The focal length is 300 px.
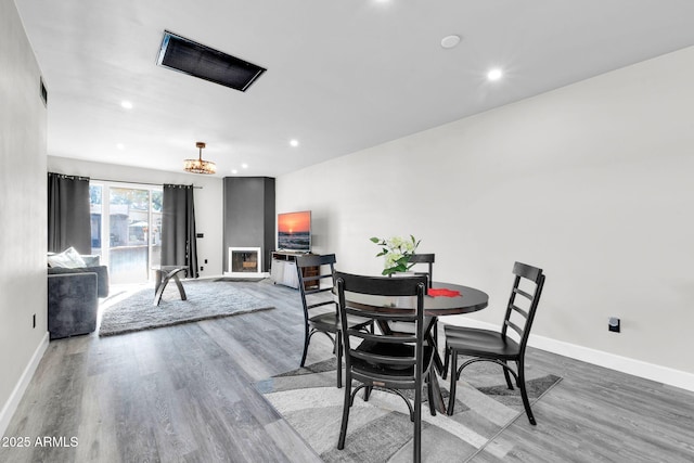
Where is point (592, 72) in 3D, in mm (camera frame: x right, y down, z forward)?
(2160, -1402, 2596)

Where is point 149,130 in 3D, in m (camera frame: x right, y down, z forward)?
(-2.75, -1.40, 4.10)

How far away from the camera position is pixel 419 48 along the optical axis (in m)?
2.27

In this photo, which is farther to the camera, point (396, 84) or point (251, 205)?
point (251, 205)

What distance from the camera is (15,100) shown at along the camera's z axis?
1972mm

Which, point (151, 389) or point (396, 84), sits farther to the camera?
point (396, 84)

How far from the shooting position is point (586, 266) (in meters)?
2.73

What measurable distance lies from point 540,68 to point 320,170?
165 inches

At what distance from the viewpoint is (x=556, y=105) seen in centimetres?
290

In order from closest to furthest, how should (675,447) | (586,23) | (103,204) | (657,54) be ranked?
(675,447) → (586,23) → (657,54) → (103,204)

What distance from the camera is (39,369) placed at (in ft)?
8.08

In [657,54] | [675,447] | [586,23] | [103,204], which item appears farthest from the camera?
[103,204]

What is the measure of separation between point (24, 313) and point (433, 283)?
10.5 ft

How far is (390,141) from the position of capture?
15.1ft

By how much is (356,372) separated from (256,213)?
21.2 ft

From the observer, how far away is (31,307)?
2453 millimetres

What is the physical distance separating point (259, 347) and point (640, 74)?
165 inches

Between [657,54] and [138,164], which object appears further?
[138,164]

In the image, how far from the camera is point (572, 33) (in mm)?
2086

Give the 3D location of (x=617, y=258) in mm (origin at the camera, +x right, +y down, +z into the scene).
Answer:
(2351, 236, 2564)

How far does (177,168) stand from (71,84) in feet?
12.7

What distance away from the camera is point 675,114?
2312 mm

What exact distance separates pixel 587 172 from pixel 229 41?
3.25 metres
